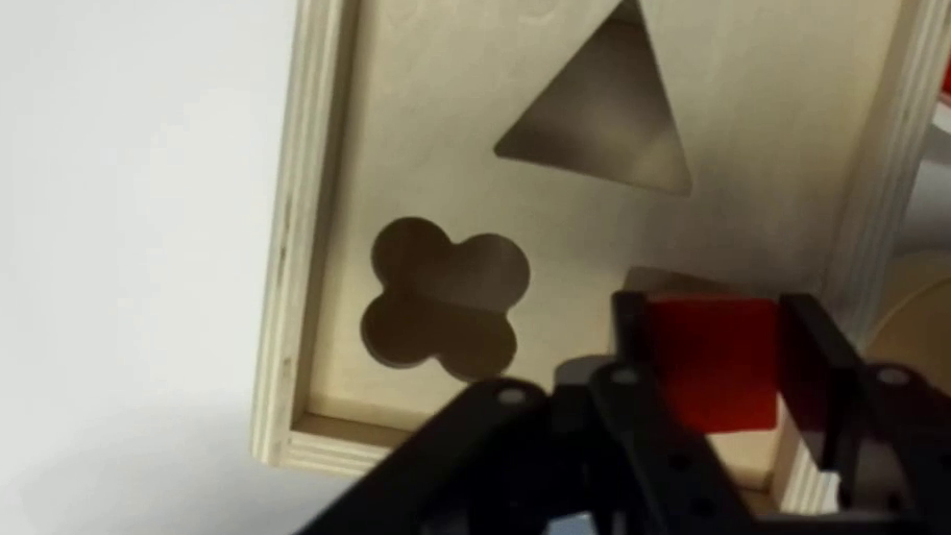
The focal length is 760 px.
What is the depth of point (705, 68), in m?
0.178
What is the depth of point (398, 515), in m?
0.093
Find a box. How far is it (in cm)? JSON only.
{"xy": [771, 57], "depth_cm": 17.7}
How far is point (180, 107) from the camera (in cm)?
31.3
